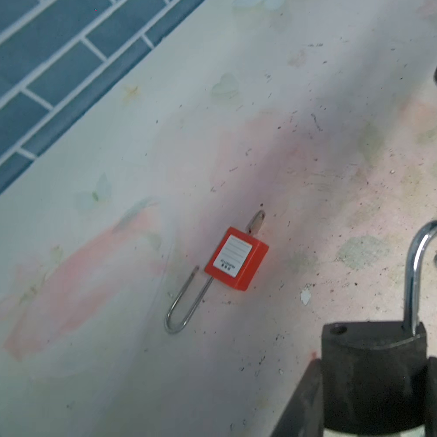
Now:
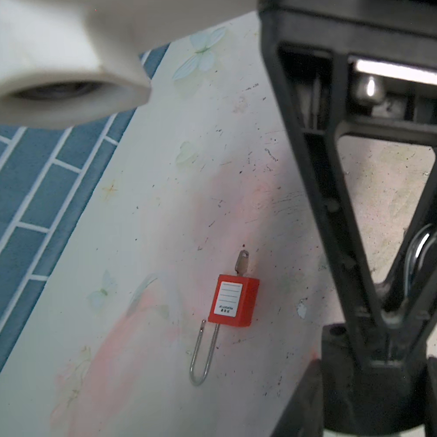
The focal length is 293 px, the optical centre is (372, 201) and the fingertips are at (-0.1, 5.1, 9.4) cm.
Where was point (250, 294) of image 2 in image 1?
[256, 259]
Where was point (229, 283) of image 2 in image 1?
[238, 239]
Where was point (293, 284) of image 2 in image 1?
[303, 264]
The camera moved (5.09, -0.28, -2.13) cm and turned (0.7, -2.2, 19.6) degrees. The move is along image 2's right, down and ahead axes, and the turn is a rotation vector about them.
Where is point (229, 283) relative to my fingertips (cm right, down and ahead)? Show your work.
Same point in image 1: (238, 239)
Lens distortion: small
With the camera's turn undone = (238, 239) rotated by (-0.7, 2.2, -19.6) degrees = (272, 282)
Parallax in x = 272 - 229 = 43 px
Pixels from centre = 272 - 372 = -100 px
Depth = (focal length * move right - pixels from centre * move ahead) / parallax = (293 * 5.09 - (-100) * (-2.13)) / 43 = (1491.37 - 213) / 43 = 1278.37 / 43 = 29.7 cm
Right of the camera ~ -14.5 cm
Down from the camera ~ 7.7 cm
Offset = (right, down, depth) - fingertips = (-14.5, 7.7, 29.7) - (-0.1, 5.1, 9.4) = (-14.4, 2.6, 20.3) cm
Between the fingers? no
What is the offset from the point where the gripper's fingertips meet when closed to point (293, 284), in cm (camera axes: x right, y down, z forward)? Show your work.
Same point in image 1: (303, 264)
Lens distortion: small
With the camera's turn undone = (303, 264) rotated by (-0.7, 2.2, -19.6) degrees = (340, 285)
Parallax in x = 340 - 293 = 47 px
Pixels from centre = 340 - 372 = -32 px
Depth = (focal length * move right - pixels from centre * move ahead) / parallax = (293 * 5.09 - (-32) * (-2.13)) / 47 = (1491.37 - 68.16) / 47 = 1423.21 / 47 = 30.3 cm
Right of the camera ~ -8.2 cm
Down from the camera ~ 7.9 cm
Offset = (right, down, depth) - fingertips = (-8.2, 7.9, 30.3) - (-0.1, 5.1, 9.4) = (-8.1, 2.8, 20.9) cm
Between the fingers? no
